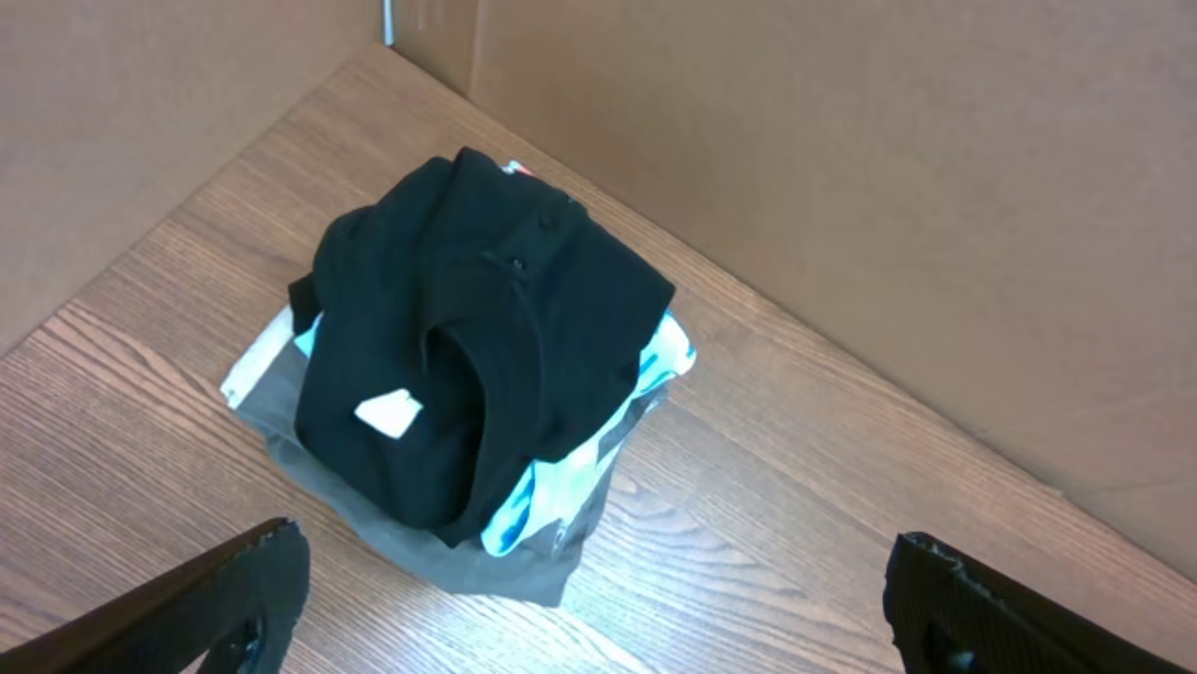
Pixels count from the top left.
The real-world width of the garment @ [492, 306] is close to 213 mm.
The estimated depth of the garment @ [492, 306] from the camera is 345 mm.
